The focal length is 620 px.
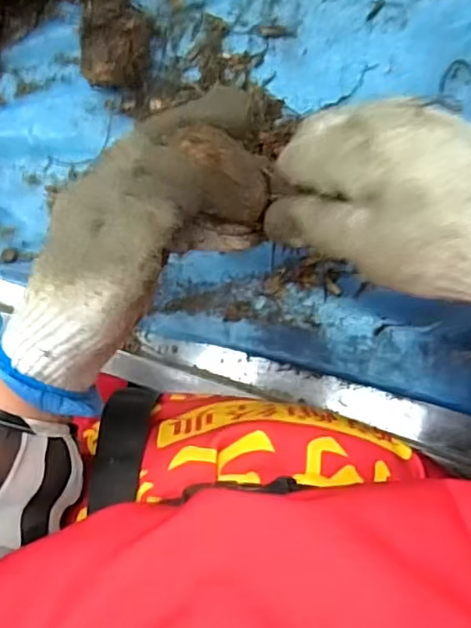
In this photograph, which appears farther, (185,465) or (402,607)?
(185,465)

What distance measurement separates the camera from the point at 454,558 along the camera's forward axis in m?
0.217

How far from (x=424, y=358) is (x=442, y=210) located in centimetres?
20.9

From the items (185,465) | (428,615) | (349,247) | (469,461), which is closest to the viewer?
(428,615)

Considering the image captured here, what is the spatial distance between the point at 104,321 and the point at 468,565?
179 millimetres

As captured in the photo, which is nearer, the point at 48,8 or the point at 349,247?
the point at 349,247

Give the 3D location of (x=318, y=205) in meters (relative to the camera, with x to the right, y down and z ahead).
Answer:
(0.037, -0.049, 0.288)

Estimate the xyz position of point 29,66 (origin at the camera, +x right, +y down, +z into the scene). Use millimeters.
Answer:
(-157, -187, 469)

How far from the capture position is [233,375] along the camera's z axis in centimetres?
45.4

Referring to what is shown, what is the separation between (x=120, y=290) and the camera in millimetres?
283

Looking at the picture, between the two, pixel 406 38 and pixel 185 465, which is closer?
pixel 185 465

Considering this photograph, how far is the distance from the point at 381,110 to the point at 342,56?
0.660 ft

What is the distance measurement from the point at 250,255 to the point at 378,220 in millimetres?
189

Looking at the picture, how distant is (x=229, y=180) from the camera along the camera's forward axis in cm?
28.9

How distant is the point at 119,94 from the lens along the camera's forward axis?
0.456m

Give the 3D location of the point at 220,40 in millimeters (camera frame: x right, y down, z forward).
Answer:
(-12, -196, 454)

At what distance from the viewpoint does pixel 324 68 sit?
1.469 ft

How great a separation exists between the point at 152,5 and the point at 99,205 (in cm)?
23.2

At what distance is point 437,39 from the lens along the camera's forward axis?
444 millimetres

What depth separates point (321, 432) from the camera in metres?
0.339

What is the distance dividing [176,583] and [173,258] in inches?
11.16

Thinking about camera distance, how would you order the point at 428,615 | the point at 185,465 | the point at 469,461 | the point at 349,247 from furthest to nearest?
the point at 469,461 → the point at 185,465 → the point at 349,247 → the point at 428,615

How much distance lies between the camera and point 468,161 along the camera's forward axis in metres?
0.261
